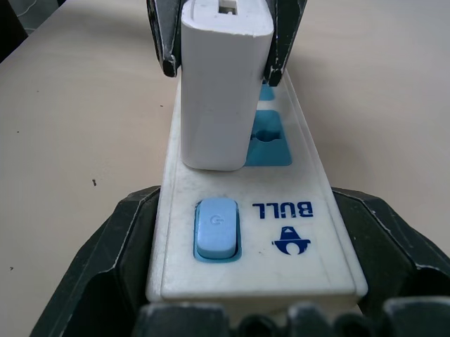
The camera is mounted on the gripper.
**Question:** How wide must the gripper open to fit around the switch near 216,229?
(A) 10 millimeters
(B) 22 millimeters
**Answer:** A

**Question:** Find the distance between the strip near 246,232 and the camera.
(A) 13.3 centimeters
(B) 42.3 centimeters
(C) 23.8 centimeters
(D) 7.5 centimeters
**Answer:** D

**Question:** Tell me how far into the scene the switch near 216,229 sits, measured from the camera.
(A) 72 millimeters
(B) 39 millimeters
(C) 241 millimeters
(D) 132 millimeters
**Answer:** A

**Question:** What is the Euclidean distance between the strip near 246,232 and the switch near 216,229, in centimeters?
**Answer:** 0.9 centimeters

